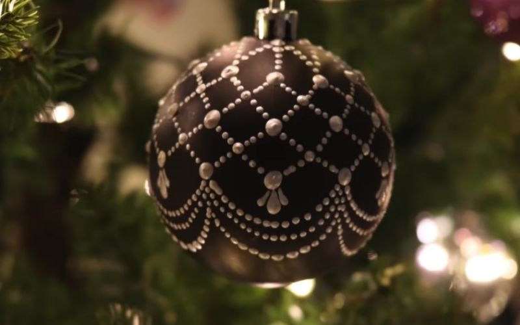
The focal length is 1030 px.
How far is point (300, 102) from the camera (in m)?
0.331
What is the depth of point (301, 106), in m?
0.331
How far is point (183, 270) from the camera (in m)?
0.467
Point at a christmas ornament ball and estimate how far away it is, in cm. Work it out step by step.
Pixel: (272, 160)
Endpoints: (209, 54), (332, 267)
Size in the image = √((332 - 209)² + (267 - 54)²) = 246 px
Actual size ≈ 8.0 cm
Depth = focal length × actual size / size in the image = 1030 × 8.0 / 246 = 33.5 cm
